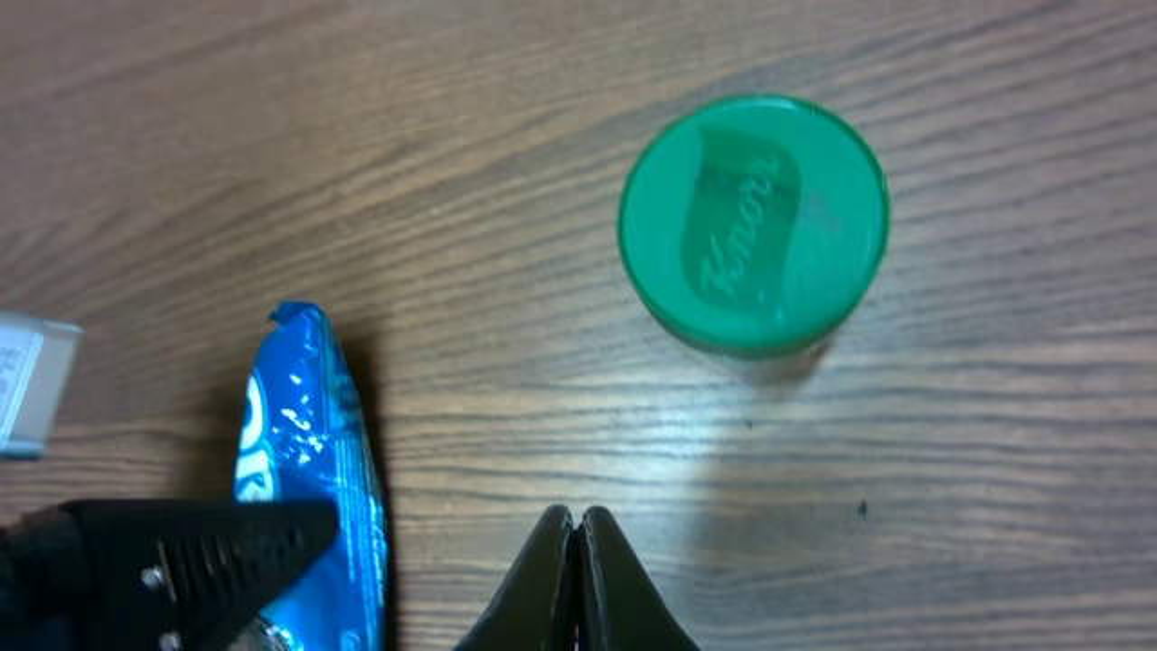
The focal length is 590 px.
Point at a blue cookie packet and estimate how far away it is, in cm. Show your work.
Pixel: (302, 454)
Edges: (235, 497), (373, 467)
Span in the image = sqrt((373 - 235)**2 + (497 - 467)**2) = 141 px
True span ~ 5.4 cm
Distance from the camera = focal length * true span / span in the image = 590 * 5.4 / 141 = 22.6 cm
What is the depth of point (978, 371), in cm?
19.8
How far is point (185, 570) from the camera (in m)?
0.186
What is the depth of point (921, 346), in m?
0.204
